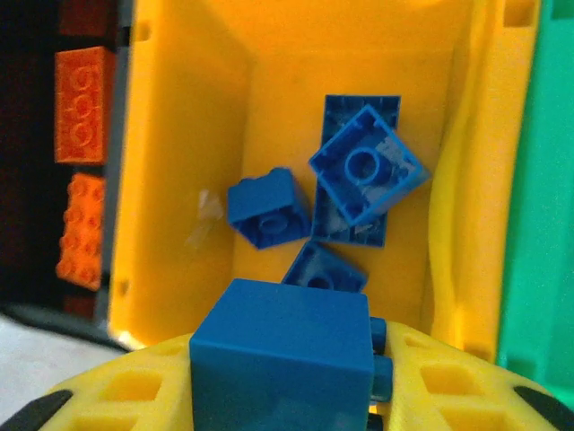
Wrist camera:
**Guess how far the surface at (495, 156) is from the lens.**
about 3.6in

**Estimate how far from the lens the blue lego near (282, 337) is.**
about 3.0in

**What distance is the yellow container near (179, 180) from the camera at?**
about 5.3in

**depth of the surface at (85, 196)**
about 8.0in

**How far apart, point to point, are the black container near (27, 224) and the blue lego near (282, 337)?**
about 7.7in

